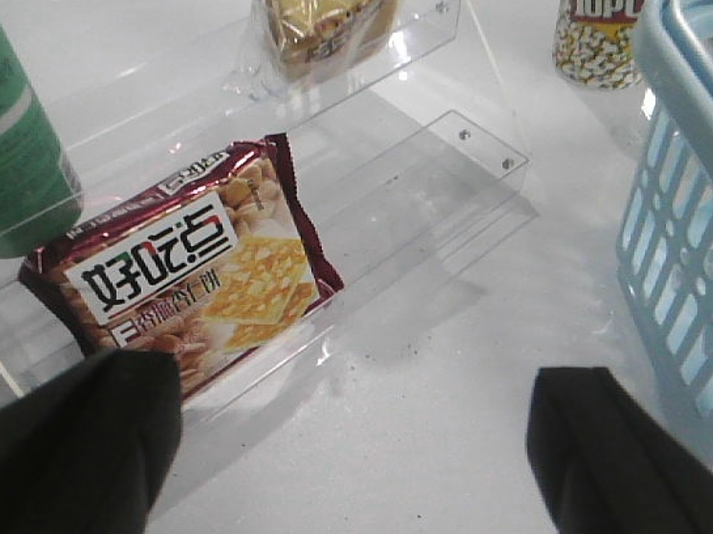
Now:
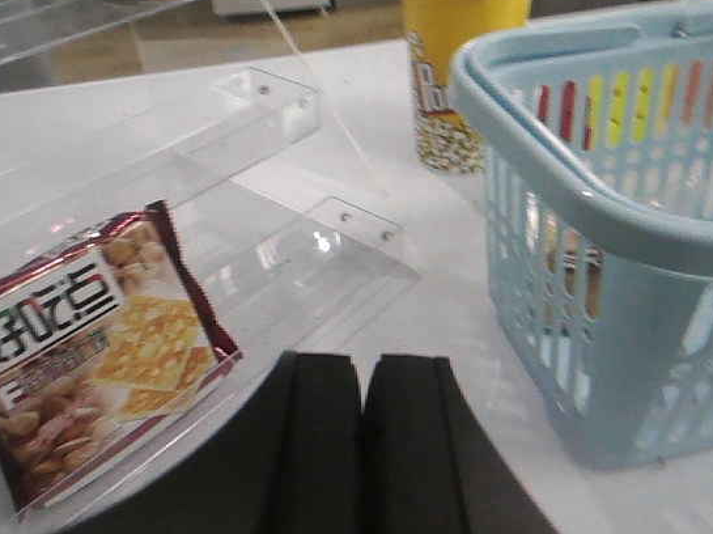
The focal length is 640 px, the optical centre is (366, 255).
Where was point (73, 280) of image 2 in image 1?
[190, 222]
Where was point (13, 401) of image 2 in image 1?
[127, 339]
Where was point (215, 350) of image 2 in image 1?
[318, 282]
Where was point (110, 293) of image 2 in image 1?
[224, 235]
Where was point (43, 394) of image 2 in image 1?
[155, 332]
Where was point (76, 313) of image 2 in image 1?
[191, 255]
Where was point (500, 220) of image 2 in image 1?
[656, 190]
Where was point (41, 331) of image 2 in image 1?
[156, 274]
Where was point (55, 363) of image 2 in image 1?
[168, 303]
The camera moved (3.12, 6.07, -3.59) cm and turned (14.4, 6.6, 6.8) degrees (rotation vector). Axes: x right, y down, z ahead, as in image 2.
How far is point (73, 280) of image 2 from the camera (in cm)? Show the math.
In image 1: (190, 222)
Lens distortion: small
Corrected for the turn = (190, 222) rotated by (-14.4, -6.6, -6.8) degrees = (109, 414)
Shift in y = 414 - 280 = 134 px
Pixels from centre = 414 - 255 = 159 px
Depth = (focal length * move down - pixels from centre * move ahead) / shift = (640 * 6.07 - 159 * (-3.59)) / 134 = (3884.8 - (-570.81)) / 134 = 4455.61 / 134 = 33.3 cm
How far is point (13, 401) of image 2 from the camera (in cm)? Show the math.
In image 1: (127, 339)
Lens distortion: small
Corrected for the turn = (127, 339) rotated by (-14.4, -6.6, -6.8) degrees = (40, 559)
Shift in y = 559 - 401 = 158 px
Pixels from centre = 559 - 255 = 304 px
Depth = (focal length * move down - pixels from centre * move ahead) / shift = (640 * 6.07 - 304 * (-3.59)) / 158 = (3884.8 - (-1091.36)) / 158 = 4976.16 / 158 = 31.5 cm
